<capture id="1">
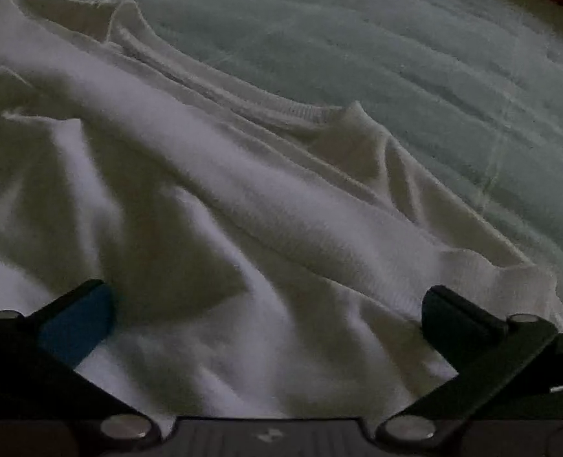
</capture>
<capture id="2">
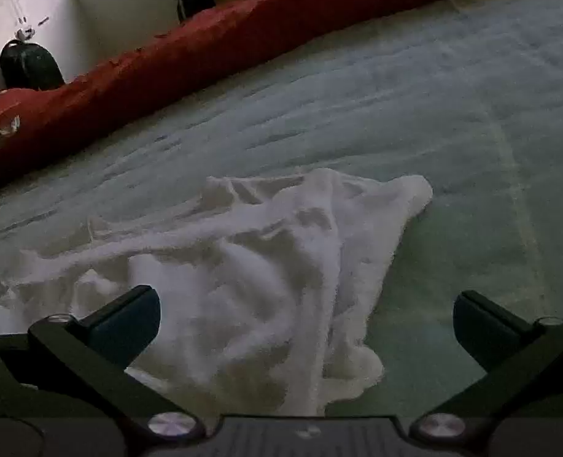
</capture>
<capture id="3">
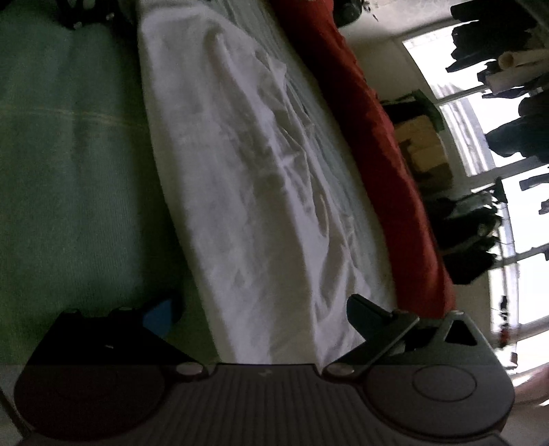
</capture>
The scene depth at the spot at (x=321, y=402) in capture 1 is 139mm.
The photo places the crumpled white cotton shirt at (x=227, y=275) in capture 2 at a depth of 259mm.
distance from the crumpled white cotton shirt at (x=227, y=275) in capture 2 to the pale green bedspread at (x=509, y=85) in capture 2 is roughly 272mm
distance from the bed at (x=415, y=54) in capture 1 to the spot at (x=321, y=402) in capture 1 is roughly 255mm
